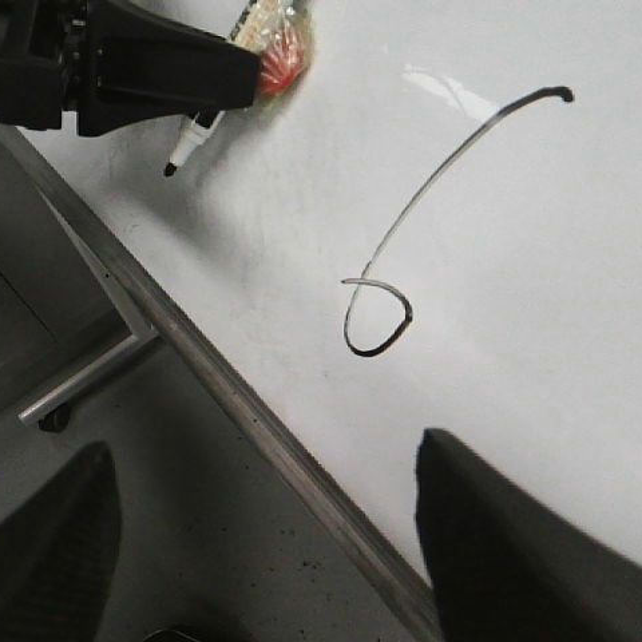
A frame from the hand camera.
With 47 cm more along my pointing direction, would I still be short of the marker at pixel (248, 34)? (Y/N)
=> N
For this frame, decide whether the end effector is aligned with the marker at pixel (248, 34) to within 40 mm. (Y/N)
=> N
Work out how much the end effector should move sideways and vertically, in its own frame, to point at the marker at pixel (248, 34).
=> left: 0.5 cm, up: 8.1 cm
